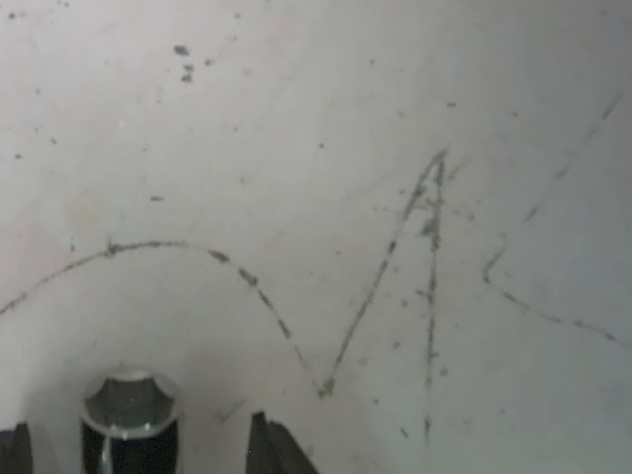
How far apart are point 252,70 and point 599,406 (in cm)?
9.8

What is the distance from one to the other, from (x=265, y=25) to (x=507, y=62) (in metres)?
0.049

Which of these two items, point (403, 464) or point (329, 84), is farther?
point (403, 464)

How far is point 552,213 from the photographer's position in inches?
5.12

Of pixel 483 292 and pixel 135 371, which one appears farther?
pixel 483 292

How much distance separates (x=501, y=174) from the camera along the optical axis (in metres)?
0.124

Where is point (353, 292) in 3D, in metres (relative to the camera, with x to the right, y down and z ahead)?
(0.006, 0.010, 0.116)

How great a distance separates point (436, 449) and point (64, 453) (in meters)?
0.075

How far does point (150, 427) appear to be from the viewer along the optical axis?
0.285 feet

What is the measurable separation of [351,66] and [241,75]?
22mm

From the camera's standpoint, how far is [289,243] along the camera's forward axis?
10.9 cm

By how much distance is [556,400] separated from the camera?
13.8 cm

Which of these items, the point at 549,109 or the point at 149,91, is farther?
the point at 549,109

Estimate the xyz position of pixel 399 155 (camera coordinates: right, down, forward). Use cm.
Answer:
(1.5, -1.5, 11.5)

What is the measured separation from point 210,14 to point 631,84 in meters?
0.088

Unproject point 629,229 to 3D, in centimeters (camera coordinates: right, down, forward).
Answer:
(6.0, -0.3, 13.8)

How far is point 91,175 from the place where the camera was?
91 millimetres

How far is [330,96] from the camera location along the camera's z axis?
0.107 metres

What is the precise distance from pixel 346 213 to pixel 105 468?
2.42 inches

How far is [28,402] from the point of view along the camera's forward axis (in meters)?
0.093

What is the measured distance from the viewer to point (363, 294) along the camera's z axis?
117mm
